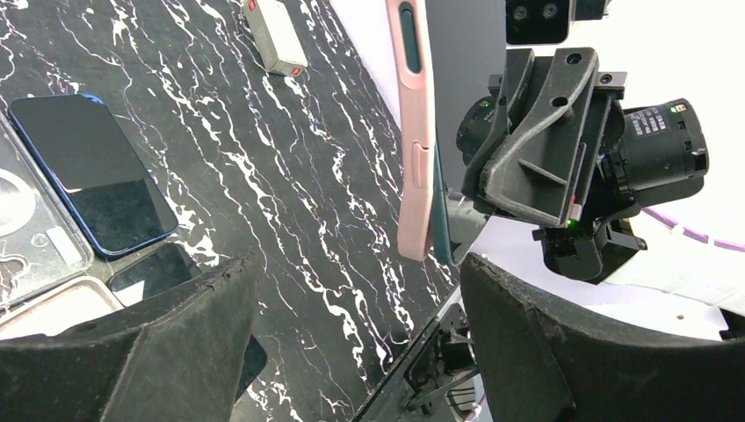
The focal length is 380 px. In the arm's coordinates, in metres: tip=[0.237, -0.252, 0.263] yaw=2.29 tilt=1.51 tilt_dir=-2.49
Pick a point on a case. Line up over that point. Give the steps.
Case: at (415, 132)
Going straight down, the gripper lands at: (135, 363)
Gap right in the picture ≈ -0.020 m, ignoring height (the point only appears right of the landing spot because of the viewpoint)
Gap up in the picture ≈ 0.023 m
Picture right, in the arm's axes = (cos(yaw), sin(yaw)) = (cos(2.29), sin(2.29)) = (-0.659, 0.752)
Picture up, in the arm's axes = (-sin(yaw), cos(yaw)) = (-0.752, -0.659)
Move = gap right × picture right + gap up × picture up = -0.020 × (-0.659, 0.752) + 0.023 × (-0.752, -0.659) = (-0.004, -0.030) m
Goal = tip + move = (0.237, -0.252) + (-0.004, -0.030) = (0.233, -0.282) m
Distance to move = √((-0.004)² + (-0.030)²) = 0.030 m
Already lined up (within 0.02 m)? 0.030 ≥ 0.02, so no
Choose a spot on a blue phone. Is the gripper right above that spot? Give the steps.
Blue phone: at (88, 172)
Going straight down, the gripper lands at: (135, 363)
Gap right in the picture ≈ -0.085 m
Gap up in the picture ≈ 0.135 m
Picture right, in the arm's axes = (cos(yaw), sin(yaw)) = (cos(2.29), sin(2.29)) = (-0.659, 0.752)
Picture up, in the arm's axes = (-sin(yaw), cos(yaw)) = (-0.752, -0.659)
Move = gap right × picture right + gap up × picture up = -0.085 × (-0.659, 0.752) + 0.135 × (-0.752, -0.659) = (-0.046, -0.153) m
Goal = tip + move = (0.237, -0.252) + (-0.046, -0.153) = (0.191, -0.405) m
Distance to move = √((-0.046)² + (-0.153)²) = 0.160 m
Lined up (within 0.02 m)? 0.160 ≥ 0.02, so no
